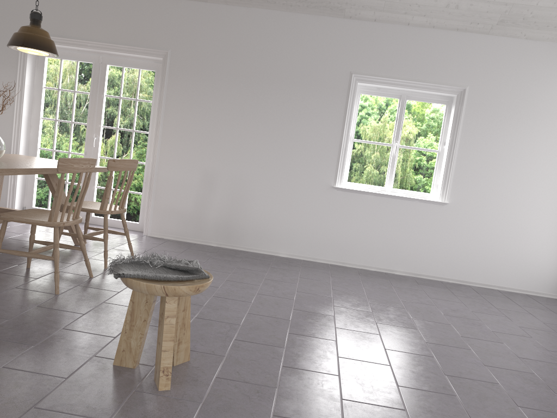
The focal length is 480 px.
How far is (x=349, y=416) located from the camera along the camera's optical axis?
83.5 inches

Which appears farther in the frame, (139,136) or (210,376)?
(139,136)

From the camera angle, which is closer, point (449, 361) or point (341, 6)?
point (449, 361)

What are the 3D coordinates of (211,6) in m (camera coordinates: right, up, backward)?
(-0.73, 2.19, -5.24)

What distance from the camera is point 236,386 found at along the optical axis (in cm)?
225

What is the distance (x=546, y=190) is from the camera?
16.7 ft

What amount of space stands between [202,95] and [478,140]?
3.02 meters

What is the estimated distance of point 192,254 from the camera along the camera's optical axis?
4866 millimetres

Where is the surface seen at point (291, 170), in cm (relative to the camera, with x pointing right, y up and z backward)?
(15, 42, -532)

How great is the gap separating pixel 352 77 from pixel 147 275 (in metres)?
3.74

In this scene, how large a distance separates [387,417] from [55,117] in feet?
16.8

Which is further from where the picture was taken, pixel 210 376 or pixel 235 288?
pixel 235 288

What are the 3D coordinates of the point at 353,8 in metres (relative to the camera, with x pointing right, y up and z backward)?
(0.78, 2.08, -4.99)

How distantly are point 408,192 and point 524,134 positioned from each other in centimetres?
132

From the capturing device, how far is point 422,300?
4336mm

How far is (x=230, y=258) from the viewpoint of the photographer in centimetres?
496

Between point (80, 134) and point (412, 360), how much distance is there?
4597 millimetres

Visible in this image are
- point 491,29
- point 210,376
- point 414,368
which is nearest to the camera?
point 210,376

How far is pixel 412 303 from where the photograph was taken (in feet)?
13.7

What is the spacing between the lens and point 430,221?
524cm

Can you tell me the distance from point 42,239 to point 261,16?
3208 mm

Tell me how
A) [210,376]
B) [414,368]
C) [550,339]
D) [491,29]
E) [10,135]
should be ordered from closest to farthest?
1. [210,376]
2. [414,368]
3. [550,339]
4. [491,29]
5. [10,135]

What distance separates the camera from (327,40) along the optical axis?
5.16m
